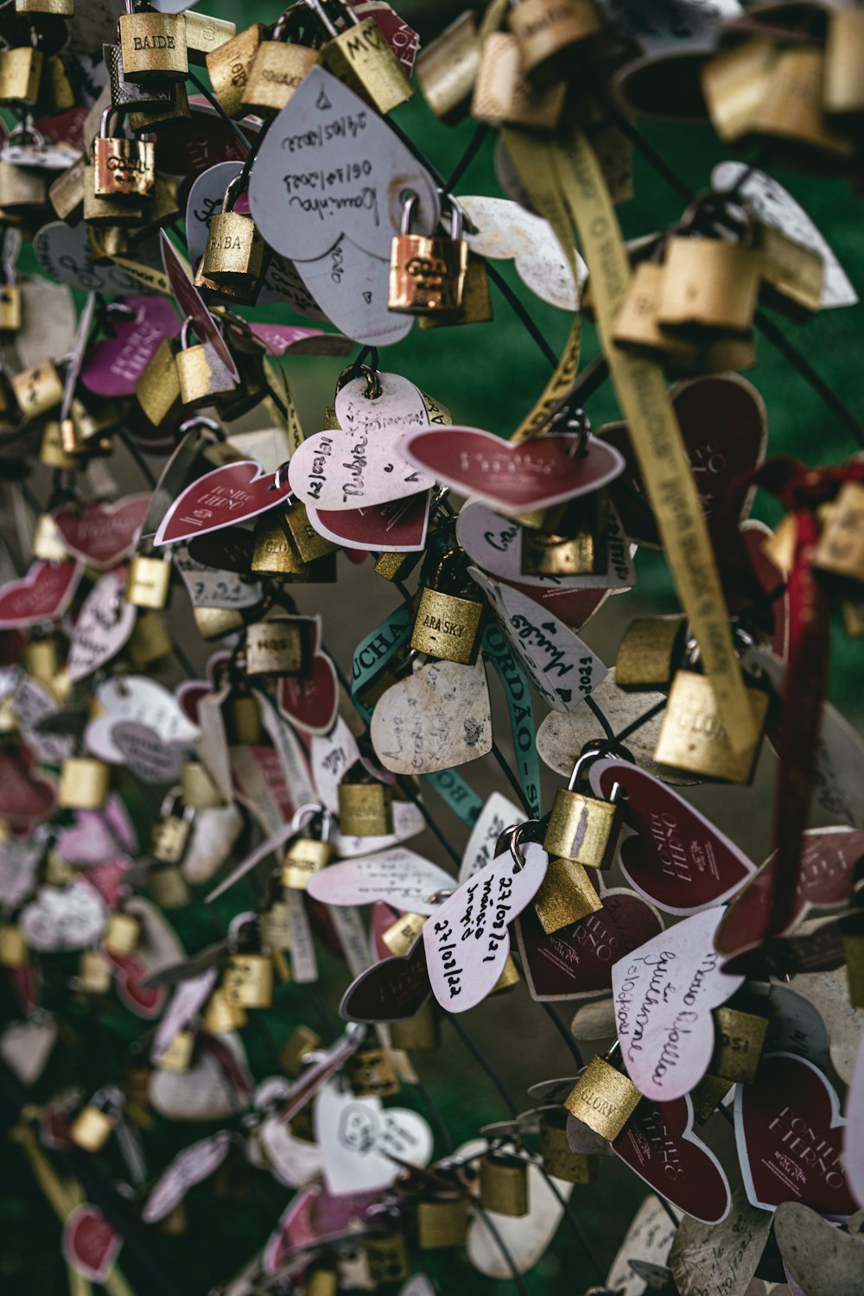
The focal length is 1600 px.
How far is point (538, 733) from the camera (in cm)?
61.6
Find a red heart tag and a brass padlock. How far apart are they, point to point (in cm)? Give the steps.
Red heart tag: pixel (511, 464), depth: about 51.7 cm
Brass padlock: pixel (427, 266), depth: about 54.1 cm
Gap across the image: about 7.5 cm
Depth gap = 54.1 - 51.7 = 2.4 cm
Total distance = sqrt(gap across the image^2 + depth gap^2) = sqrt(7.5^2 + 2.4^2) = 7.9 cm
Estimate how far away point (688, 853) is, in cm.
58.5
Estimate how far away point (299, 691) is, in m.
0.719
